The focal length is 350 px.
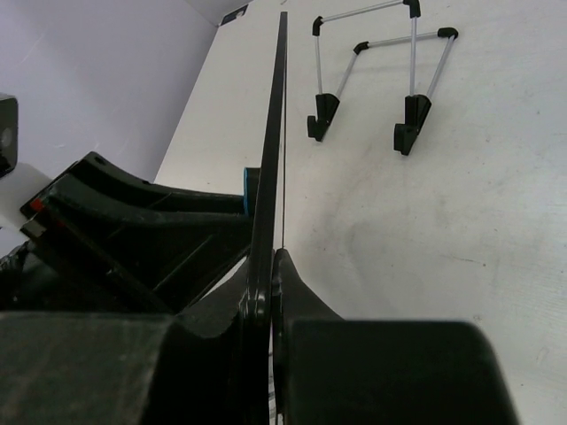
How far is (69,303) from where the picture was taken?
195 millimetres

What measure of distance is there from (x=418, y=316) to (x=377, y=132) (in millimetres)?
240

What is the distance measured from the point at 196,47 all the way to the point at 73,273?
36.74 inches

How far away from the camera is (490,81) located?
0.377 m

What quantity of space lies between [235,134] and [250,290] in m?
0.631

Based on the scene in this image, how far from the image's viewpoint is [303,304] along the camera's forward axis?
8.8 centimetres

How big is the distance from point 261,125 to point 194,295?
476 mm

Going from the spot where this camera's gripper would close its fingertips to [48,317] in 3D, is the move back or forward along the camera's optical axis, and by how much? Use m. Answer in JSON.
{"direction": "back", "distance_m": 0.114}

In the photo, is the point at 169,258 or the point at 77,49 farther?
the point at 77,49

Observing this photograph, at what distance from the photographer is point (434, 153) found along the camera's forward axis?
391mm

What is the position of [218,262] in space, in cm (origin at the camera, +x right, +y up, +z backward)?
(-4.1, -2.8, -21.8)

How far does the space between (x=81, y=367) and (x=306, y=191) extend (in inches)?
18.80

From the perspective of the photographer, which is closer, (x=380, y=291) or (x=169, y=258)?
(x=169, y=258)

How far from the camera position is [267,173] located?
13.0cm

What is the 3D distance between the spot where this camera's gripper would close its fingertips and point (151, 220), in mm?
83

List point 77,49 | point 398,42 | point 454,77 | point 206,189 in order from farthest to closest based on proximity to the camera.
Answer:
1. point 77,49
2. point 206,189
3. point 398,42
4. point 454,77

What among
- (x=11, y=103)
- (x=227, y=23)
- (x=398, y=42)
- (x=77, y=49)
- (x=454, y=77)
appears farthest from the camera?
(x=227, y=23)

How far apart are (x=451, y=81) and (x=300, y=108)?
0.244m

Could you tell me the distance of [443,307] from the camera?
0.329 metres

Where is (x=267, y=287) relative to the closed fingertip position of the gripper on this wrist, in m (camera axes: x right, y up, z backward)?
(0.002, -0.003, 0.051)

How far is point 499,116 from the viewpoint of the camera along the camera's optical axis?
0.357 meters

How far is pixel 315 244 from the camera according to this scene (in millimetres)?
458

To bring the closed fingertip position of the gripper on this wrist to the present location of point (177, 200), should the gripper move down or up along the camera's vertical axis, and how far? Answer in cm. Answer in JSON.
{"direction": "up", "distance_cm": 2.8}

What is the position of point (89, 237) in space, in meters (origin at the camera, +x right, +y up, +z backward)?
(-0.103, -0.011, -0.182)

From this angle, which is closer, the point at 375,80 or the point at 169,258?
the point at 169,258

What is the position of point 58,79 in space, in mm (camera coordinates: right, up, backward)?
(-492, 302, -748)

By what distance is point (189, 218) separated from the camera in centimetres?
20.5
